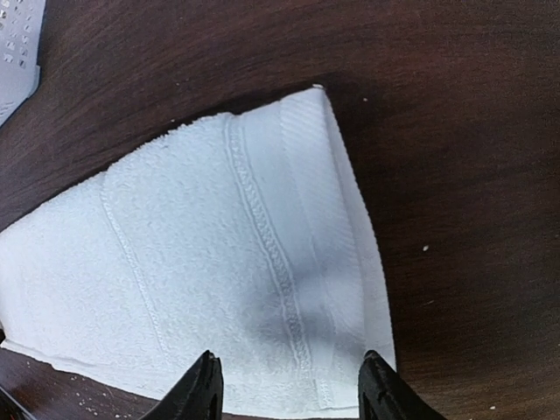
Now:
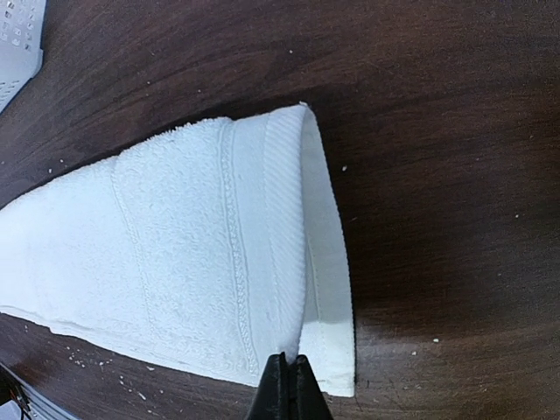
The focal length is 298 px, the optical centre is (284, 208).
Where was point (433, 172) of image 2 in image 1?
[516, 251]
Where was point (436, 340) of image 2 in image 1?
[493, 408]
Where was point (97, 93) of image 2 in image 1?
[105, 125]
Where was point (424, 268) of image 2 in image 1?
[494, 345]
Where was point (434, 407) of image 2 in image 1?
out of view
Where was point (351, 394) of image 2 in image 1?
out of view
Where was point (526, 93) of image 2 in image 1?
out of view
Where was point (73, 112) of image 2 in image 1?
[77, 145]
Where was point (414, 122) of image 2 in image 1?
[503, 196]
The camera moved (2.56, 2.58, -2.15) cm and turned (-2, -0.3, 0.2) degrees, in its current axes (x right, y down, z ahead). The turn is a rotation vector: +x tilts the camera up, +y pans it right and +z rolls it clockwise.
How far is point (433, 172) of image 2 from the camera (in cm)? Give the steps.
Same point in image 1: (516, 251)
Lens distortion: too large to triangulate
Depth ≈ 10.4 cm
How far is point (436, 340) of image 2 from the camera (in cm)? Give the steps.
Same point in image 1: (493, 408)
Lens distortion: too large to triangulate
Depth ≈ 11.0 cm
